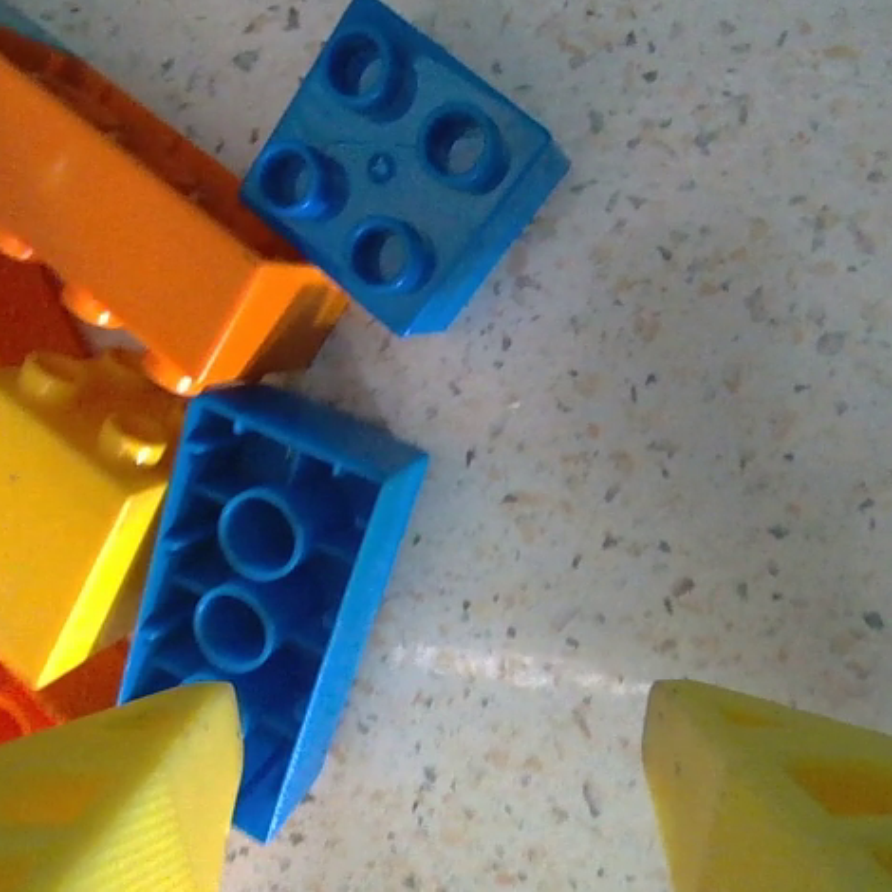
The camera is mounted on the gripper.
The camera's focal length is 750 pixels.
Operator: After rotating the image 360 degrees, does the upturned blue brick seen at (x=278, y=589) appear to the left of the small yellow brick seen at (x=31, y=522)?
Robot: no
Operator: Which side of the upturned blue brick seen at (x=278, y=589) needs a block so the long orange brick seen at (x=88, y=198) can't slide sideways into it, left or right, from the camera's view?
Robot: left
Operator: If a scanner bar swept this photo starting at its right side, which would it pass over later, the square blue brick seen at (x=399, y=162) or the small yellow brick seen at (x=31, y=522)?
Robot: the small yellow brick
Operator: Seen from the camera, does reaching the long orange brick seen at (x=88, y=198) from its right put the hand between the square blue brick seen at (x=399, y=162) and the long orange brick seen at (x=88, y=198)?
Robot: yes
